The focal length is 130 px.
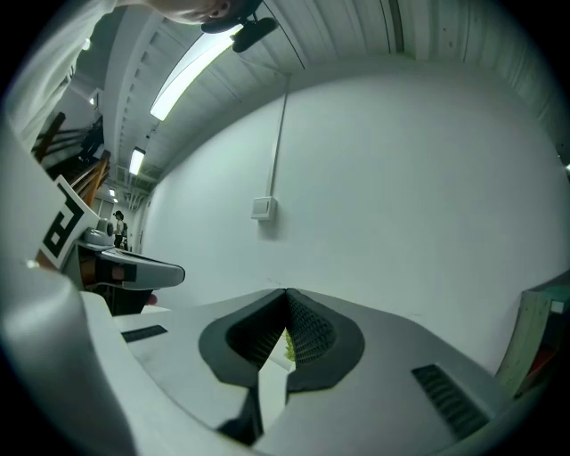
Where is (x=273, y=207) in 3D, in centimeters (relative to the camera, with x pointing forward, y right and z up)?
(51.0, -4.4, 6.2)

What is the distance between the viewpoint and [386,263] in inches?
12.21

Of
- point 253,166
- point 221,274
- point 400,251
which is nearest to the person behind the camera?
point 400,251

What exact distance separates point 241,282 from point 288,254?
0.250m

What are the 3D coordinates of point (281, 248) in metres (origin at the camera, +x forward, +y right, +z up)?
(0.473, -0.012, -0.084)

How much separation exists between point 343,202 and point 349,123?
35.2 cm

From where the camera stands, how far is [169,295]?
90.3cm

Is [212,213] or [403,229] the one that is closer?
[403,229]

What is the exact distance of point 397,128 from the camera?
345 millimetres

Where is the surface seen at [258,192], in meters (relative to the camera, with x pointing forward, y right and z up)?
(0.586, -0.118, 0.140)

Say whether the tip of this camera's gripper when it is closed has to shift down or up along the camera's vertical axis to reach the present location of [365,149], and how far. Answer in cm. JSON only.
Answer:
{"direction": "up", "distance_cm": 31.5}

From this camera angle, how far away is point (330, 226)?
0.406 m

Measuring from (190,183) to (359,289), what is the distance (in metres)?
1.405

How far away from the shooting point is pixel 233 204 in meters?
0.655

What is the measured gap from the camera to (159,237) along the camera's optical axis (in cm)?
129.9

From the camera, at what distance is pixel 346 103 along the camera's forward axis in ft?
1.524

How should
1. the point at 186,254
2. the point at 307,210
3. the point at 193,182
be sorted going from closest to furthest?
the point at 307,210 < the point at 186,254 < the point at 193,182

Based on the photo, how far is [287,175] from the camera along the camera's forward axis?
52.9 centimetres

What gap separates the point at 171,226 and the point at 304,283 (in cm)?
138.5

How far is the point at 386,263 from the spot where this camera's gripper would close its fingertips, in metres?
0.351

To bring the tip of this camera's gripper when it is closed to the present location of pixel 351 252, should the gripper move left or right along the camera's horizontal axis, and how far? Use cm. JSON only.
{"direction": "right", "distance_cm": 19.7}

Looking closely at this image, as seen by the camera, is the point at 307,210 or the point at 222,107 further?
the point at 222,107

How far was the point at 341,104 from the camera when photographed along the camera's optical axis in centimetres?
47.7

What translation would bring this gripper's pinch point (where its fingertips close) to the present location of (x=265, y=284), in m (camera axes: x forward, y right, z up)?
(0.364, -0.065, -0.169)

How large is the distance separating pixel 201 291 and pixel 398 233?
3.071ft

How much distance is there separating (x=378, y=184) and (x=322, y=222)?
0.210 m
